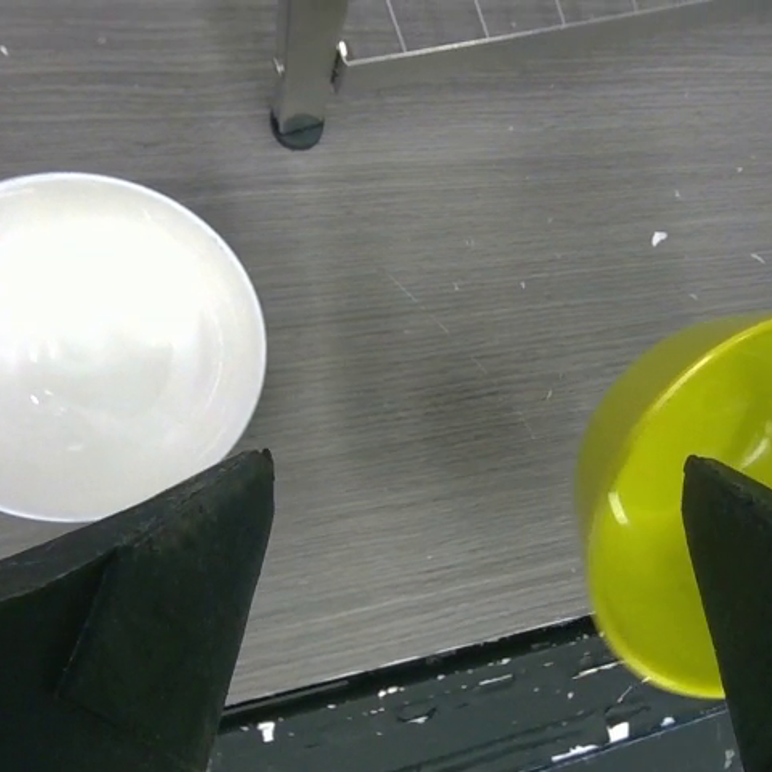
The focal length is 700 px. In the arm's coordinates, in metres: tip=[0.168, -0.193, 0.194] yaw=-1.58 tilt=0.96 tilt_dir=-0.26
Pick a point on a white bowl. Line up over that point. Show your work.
White bowl: at (68, 322)
Going straight down, the gripper lands at: (346, 445)
Offset right in the image ≈ -0.107 m
Offset up in the image ≈ 0.048 m
Image right, in the arm's axes = (cos(yaw), sin(yaw)) = (cos(-1.58), sin(-1.58)) = (-0.009, -1.000)
Image up, in the arm's axes = (-sin(yaw), cos(yaw)) = (1.000, -0.009)
Move = offset right × image right + offset up × image up = -0.107 × (-0.009, -1.000) + 0.048 × (1.000, -0.009) = (0.049, 0.107) m
New position = tip + move = (0.168, -0.193) + (0.049, 0.107) = (0.217, -0.086) m
Distance to move = √(0.049² + 0.107²) = 0.118 m
Lined up before moving (within 0.02 m)? 0.118 ≥ 0.02, so no
